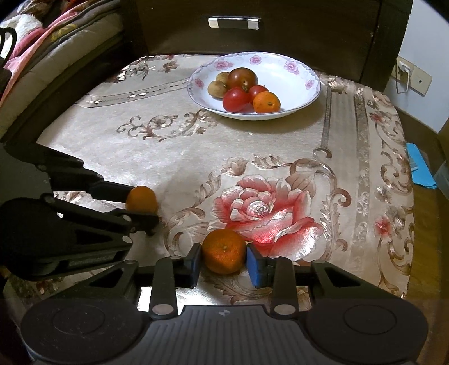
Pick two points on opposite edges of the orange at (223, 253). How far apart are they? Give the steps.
Actual size ≈ 3.1 cm
Opposite edges: (223, 228), (223, 274)
Size in pixels = 274 - 228 = 46 px
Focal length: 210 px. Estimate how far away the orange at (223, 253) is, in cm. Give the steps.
Depth = focal length * actual size / size in pixels = 210 * 3.1 / 46 = 14.2 cm
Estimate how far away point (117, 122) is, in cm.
27.7
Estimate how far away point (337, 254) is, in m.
0.156
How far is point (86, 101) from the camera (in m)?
0.314
